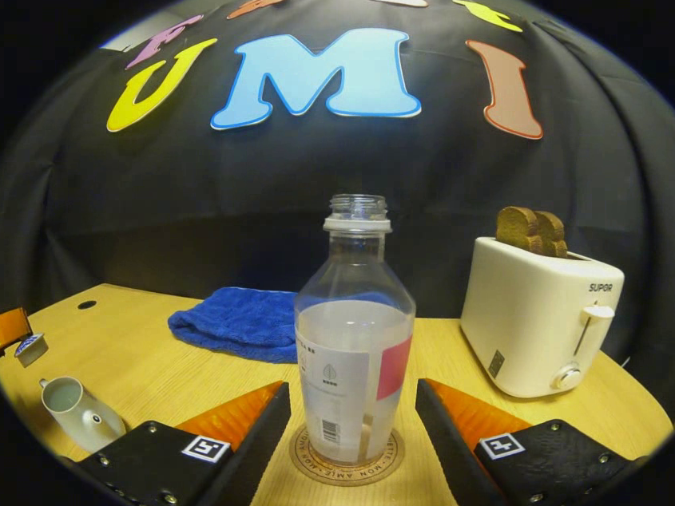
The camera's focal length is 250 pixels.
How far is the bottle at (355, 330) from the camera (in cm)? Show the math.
Physical size ≈ 4.7 cm
Edge pixels: (295, 330), (412, 330)
Size in pixels = 412 - 295 = 117 px
Distance from the camera = focal length * physical size / size in pixels = 250 * 4.7 / 117 = 10.0 cm
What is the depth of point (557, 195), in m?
0.34
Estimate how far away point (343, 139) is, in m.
0.33
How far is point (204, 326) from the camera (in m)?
0.28
